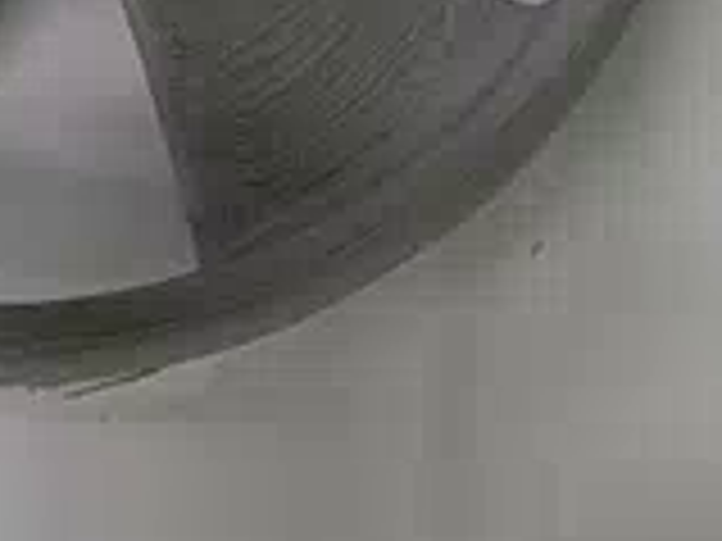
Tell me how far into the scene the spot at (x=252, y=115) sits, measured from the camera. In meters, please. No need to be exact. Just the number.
0.21

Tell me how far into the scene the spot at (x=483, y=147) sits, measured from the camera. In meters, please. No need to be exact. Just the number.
0.19

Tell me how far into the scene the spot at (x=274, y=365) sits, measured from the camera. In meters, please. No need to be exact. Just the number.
0.23

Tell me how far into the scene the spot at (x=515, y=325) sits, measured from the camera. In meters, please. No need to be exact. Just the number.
0.23

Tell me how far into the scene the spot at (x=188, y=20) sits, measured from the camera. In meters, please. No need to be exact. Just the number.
0.21

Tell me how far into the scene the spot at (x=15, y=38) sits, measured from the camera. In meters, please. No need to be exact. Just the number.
0.23

